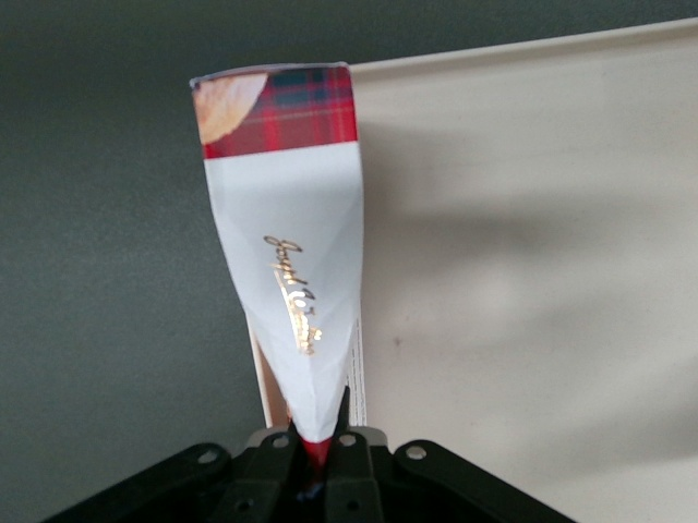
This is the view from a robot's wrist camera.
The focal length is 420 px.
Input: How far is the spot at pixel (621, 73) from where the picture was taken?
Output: 19.9 cm or so.
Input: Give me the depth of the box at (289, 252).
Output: 10.6 cm from the camera.
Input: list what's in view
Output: A white package with a red tartan end and gold script, black gripper jaws, a pale cream panel or tray, and a dark grey-green surface.
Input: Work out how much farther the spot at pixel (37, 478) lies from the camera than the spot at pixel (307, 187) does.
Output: That's about 11.4 cm.
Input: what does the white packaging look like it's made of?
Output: It looks like printed card or thin wrapper material, with shiny gold lettering.
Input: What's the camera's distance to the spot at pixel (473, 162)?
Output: Looks like 20.2 cm.
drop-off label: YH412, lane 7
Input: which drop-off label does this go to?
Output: It goes to YH412.
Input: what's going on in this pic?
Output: A black gripper is at the narrow end of a white package with a tartan band and gold lettering, next to a pale panel on a dark surface.
